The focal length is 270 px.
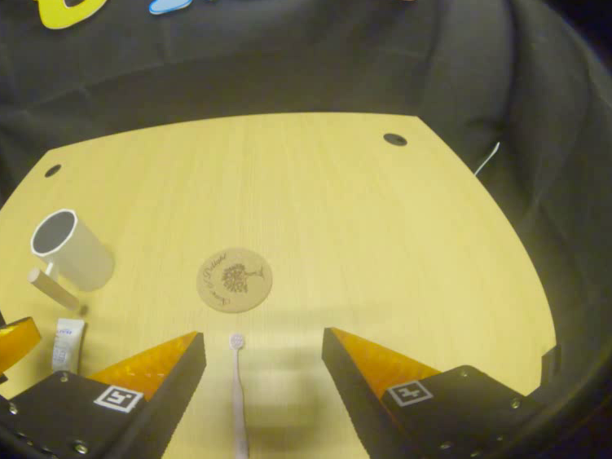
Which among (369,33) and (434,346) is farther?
(369,33)

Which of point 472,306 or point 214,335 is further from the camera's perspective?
point 472,306

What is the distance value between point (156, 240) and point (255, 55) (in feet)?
1.655

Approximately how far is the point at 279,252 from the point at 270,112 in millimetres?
468

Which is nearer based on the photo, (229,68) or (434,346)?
(434,346)

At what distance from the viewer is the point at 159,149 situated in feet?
1.702

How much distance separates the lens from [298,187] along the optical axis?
43.3cm

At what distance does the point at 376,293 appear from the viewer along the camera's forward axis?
0.304 meters

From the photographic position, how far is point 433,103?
59.9 centimetres

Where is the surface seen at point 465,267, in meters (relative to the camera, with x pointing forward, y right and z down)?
(0.329, 0.235, 0.064)

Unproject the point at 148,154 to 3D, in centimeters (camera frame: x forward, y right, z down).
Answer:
(50.5, -35.9, -19.8)

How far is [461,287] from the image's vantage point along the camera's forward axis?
1.008ft

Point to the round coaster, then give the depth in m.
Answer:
(234,280), 0.304 m

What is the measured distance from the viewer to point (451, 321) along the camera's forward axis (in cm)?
27.4

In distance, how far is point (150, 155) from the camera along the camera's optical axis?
0.502 metres

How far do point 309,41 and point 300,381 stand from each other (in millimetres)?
693

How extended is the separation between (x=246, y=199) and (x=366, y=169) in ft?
0.763

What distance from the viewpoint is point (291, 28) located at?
416mm
